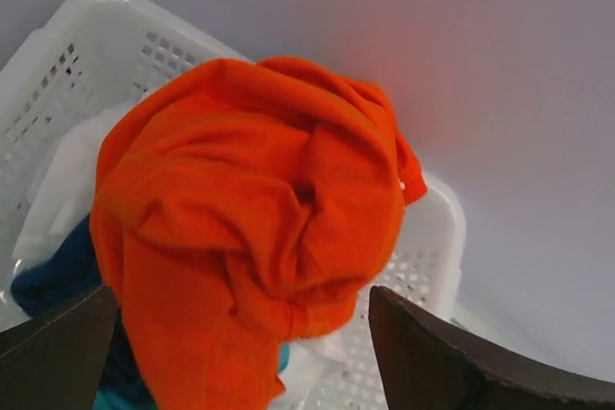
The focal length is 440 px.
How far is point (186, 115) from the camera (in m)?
0.216
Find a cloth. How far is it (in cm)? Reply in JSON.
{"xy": [251, 201], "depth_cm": 19.3}
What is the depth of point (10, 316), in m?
0.320
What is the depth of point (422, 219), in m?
0.362
